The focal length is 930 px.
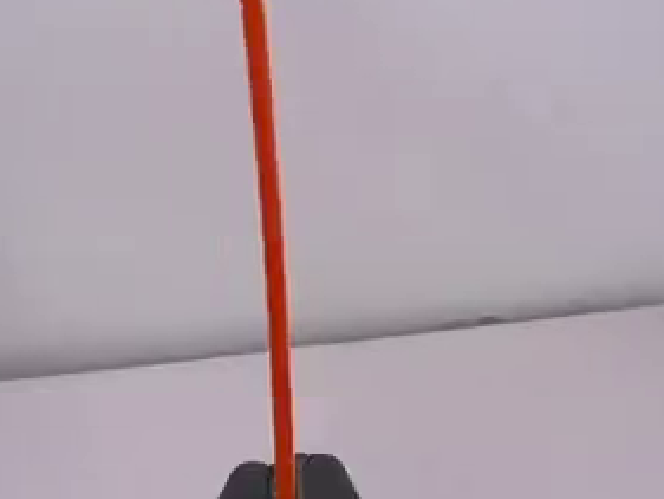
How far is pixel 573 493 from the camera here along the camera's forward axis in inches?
24.78

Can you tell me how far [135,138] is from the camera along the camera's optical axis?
507 mm

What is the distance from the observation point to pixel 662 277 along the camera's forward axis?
86.8cm

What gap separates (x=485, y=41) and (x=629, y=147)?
0.201 metres

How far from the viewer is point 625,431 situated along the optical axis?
69.9 centimetres

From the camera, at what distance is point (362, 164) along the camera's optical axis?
1.978 ft

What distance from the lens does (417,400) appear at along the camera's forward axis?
0.652 m

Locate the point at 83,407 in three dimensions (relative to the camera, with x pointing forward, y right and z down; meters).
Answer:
(0.549, -0.146, 0.093)

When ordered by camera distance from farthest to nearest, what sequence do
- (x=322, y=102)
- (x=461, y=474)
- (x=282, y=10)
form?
(x=461, y=474), (x=322, y=102), (x=282, y=10)

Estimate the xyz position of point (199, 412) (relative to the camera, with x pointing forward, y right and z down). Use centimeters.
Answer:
(57.8, -8.2, 10.0)

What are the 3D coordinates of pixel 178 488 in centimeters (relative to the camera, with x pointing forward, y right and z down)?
(52.6, -8.6, 13.3)

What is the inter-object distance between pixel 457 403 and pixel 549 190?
0.178m

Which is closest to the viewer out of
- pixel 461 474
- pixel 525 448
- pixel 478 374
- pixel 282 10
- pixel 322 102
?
pixel 282 10

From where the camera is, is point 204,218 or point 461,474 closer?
point 204,218

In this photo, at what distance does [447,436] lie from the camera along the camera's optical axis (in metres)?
0.634

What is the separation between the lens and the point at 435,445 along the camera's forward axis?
621 mm

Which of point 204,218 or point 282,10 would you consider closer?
point 282,10

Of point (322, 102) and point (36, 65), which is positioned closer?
point (36, 65)

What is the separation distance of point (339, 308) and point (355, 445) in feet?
0.382

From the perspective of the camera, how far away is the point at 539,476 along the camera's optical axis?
0.631m

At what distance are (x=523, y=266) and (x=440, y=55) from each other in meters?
0.241

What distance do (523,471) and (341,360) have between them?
141mm

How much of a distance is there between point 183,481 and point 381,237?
0.723 ft
